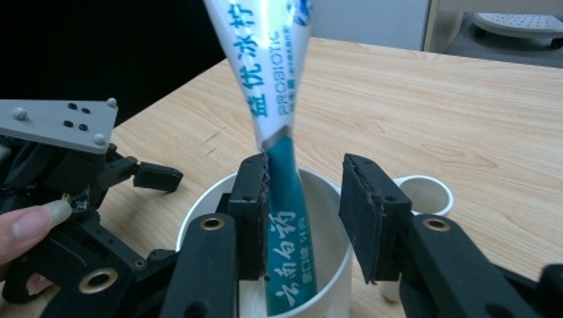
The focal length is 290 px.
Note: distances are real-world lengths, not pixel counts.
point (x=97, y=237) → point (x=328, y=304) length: 15.0 centimetres
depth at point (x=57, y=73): 111.7 centimetres
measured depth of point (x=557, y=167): 23.2 centimetres
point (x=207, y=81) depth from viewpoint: 45.4 centimetres
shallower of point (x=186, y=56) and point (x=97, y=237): Point (x=97, y=237)
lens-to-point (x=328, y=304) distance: 10.2 centimetres
